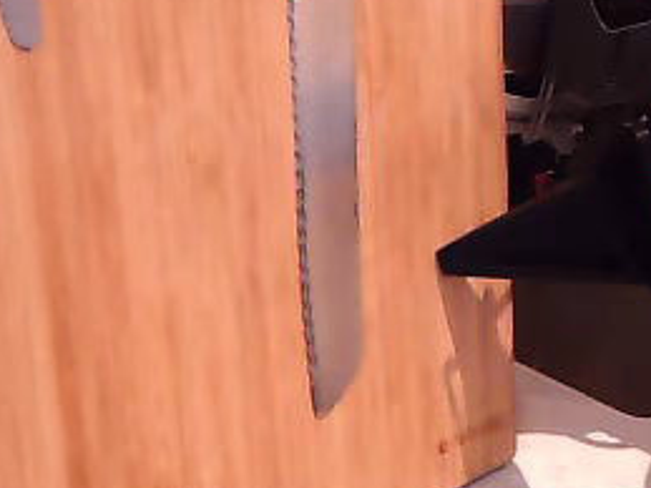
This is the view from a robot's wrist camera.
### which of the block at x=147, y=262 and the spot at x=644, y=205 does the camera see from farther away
spot at x=644, y=205

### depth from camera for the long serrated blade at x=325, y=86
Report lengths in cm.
38

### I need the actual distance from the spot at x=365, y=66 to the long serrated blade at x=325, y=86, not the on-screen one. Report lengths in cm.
3

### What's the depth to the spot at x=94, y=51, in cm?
31

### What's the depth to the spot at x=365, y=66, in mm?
407

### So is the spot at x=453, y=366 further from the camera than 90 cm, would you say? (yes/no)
no

